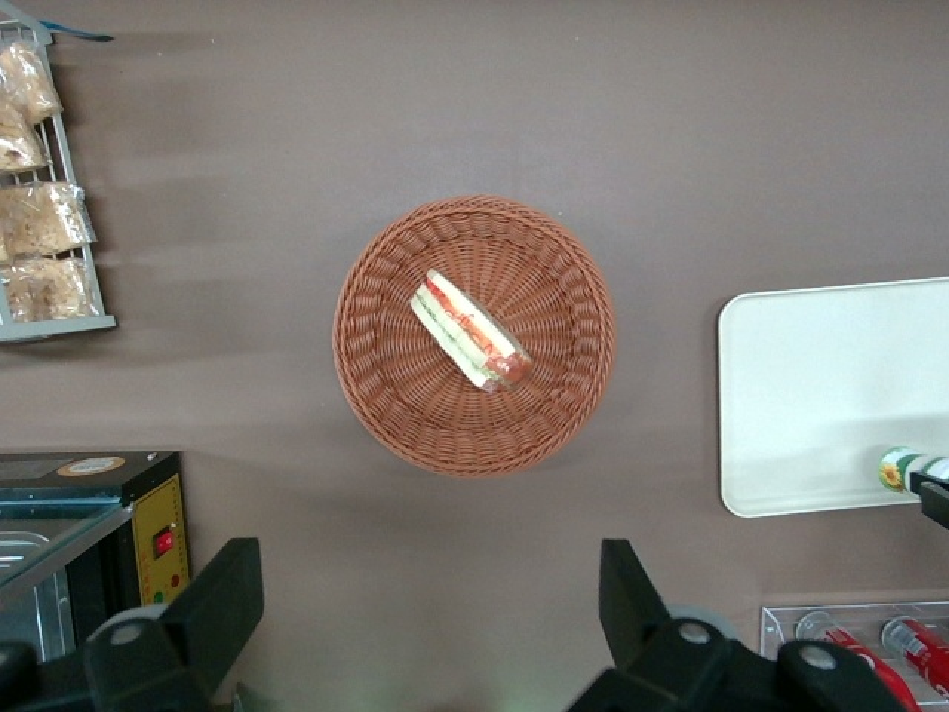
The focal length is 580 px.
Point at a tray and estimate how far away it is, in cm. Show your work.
Location: (835, 374)
Edges: (832, 289), (837, 508)
Span in pixels = sqrt((837 - 832)^2 + (508 - 289)^2) = 219 px
Physical span ≈ 24.9 cm
Distance from the camera = focal length * physical span / span in pixels = 580 * 24.9 / 219 = 65.9 cm
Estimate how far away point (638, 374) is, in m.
0.63
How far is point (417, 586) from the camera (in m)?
0.66
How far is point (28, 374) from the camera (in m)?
0.62
